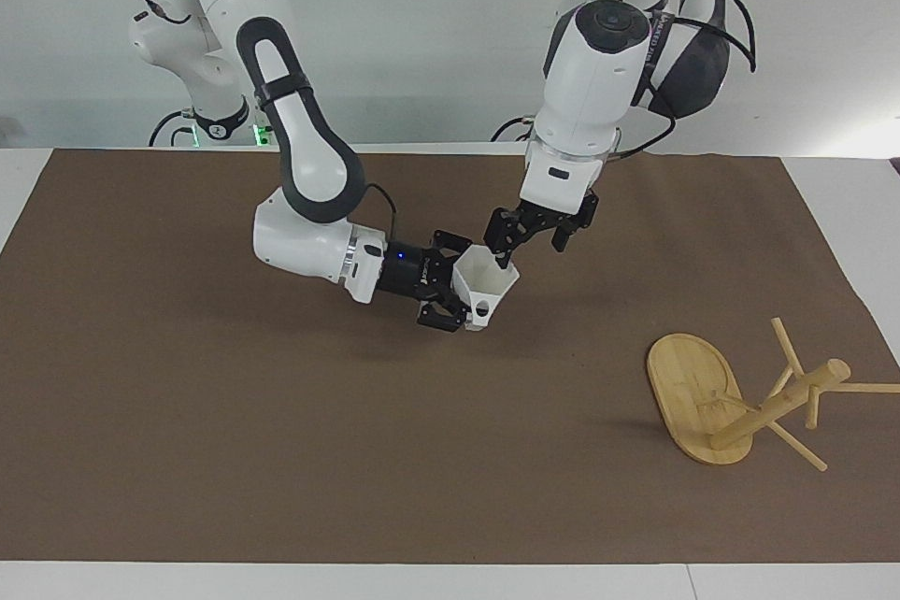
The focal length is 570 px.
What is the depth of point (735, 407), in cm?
90.3
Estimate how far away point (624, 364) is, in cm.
95.8
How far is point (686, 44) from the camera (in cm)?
58.1
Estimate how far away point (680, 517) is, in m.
0.820
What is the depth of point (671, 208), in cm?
114.9
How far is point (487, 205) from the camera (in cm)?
117.0
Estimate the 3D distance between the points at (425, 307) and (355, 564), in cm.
36.0
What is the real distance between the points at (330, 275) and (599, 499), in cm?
50.7
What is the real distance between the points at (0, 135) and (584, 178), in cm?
204.2
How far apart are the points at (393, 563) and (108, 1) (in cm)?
160.3
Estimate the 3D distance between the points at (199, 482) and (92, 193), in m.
0.645
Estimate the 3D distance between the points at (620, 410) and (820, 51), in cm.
160.4
